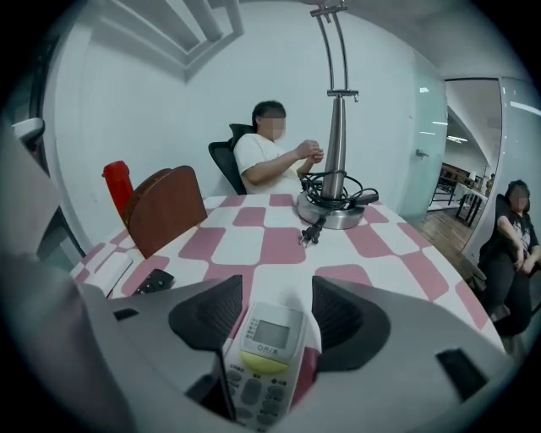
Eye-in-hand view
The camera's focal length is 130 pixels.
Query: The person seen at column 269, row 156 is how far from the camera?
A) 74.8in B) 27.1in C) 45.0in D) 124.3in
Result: B
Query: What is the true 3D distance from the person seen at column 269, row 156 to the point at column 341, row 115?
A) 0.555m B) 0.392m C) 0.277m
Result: A
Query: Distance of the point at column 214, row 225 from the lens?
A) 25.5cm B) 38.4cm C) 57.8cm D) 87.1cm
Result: A
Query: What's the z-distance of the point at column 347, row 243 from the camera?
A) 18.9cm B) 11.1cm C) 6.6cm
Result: A
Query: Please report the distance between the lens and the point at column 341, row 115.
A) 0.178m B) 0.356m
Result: A
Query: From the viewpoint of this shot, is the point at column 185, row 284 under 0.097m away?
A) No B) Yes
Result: A
